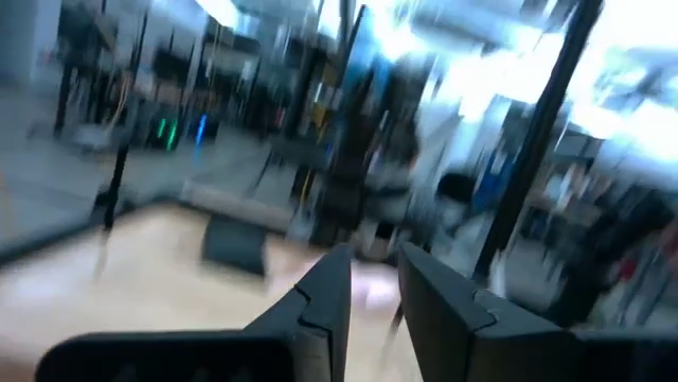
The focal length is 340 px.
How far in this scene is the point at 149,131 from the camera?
4101mm

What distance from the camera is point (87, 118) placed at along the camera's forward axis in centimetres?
370.2

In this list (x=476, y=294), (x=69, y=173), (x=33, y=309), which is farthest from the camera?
(x=69, y=173)

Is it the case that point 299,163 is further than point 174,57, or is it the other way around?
point 174,57

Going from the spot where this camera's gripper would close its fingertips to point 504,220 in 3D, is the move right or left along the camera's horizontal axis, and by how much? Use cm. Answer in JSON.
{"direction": "right", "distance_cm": 33.6}

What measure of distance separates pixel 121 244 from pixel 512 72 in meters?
4.39

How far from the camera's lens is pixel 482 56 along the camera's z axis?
3936 millimetres

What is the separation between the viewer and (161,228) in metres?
0.62

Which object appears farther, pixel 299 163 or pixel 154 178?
pixel 154 178

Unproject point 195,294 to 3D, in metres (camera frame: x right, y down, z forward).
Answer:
(-0.196, 0.133, 0.456)

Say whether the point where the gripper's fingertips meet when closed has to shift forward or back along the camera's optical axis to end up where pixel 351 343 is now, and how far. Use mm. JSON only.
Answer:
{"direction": "forward", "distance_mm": 342}

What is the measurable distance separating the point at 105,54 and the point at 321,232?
4007 mm

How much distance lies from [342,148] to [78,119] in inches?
163.11

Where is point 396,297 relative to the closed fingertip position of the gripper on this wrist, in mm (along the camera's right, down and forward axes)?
(84, 156, 476)

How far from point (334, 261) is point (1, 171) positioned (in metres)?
3.69

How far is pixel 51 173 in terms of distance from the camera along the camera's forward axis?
288.5 cm

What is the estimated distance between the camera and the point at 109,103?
12.271 ft

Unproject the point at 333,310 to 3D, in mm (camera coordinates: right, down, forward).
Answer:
(-2, 22, 66)

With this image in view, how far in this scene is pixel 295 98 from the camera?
4.116 ft

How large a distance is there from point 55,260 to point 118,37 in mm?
4105

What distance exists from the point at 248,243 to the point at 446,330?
0.56m

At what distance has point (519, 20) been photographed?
3.76m

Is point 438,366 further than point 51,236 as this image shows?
No

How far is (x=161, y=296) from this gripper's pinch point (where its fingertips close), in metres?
0.41

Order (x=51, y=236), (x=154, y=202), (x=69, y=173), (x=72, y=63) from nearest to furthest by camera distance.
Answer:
(x=51, y=236), (x=154, y=202), (x=69, y=173), (x=72, y=63)

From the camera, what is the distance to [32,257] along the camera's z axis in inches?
16.79

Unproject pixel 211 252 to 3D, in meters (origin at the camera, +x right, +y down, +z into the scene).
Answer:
(-0.209, 0.092, 0.549)
